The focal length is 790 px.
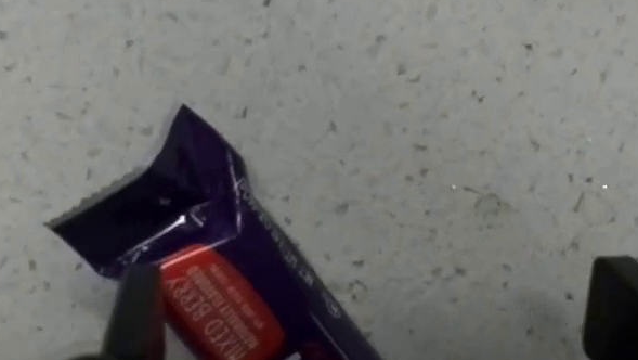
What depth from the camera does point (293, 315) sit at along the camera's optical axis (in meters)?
0.201

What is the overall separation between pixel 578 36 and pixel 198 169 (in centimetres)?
10.4

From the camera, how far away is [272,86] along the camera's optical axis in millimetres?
207

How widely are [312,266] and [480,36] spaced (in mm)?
75

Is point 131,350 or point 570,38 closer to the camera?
point 131,350

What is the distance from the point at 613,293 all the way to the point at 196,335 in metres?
0.098

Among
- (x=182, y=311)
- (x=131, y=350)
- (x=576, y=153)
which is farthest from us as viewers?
(x=576, y=153)

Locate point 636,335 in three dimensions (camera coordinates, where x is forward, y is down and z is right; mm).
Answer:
(147, 28, 56)

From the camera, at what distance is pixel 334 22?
0.206 metres

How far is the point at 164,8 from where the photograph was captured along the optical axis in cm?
20.0

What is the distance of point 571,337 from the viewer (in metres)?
0.231

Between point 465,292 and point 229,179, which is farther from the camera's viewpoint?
point 465,292

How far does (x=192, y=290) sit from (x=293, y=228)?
0.112 feet

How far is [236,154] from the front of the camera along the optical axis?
20.3 cm

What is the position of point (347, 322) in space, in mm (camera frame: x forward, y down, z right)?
(210, 38, 7)

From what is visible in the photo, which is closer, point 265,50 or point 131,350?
point 131,350

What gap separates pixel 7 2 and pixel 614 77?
158 millimetres

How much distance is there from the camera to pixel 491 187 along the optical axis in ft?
0.719

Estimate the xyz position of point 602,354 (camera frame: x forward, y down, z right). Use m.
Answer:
(0.162, 0.034, 0.055)

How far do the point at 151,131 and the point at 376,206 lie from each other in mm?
64

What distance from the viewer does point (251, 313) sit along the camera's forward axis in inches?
7.84

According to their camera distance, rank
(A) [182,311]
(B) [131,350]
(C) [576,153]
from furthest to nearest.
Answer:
(C) [576,153], (A) [182,311], (B) [131,350]

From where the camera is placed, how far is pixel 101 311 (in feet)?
0.699
